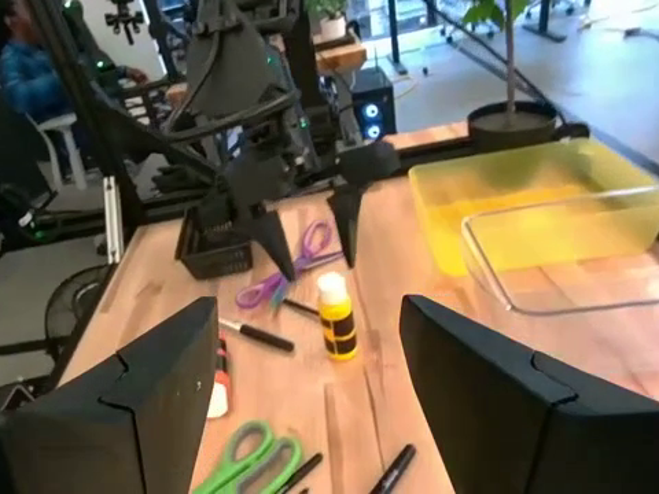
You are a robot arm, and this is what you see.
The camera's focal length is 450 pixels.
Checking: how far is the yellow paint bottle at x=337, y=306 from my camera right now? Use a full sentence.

Judging by eye, the yellow paint bottle at x=337, y=306 is 43.0 centimeters from the camera.

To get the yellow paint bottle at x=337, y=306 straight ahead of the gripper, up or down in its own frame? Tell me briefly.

It's down.

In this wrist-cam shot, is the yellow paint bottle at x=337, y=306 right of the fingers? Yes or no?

Yes.

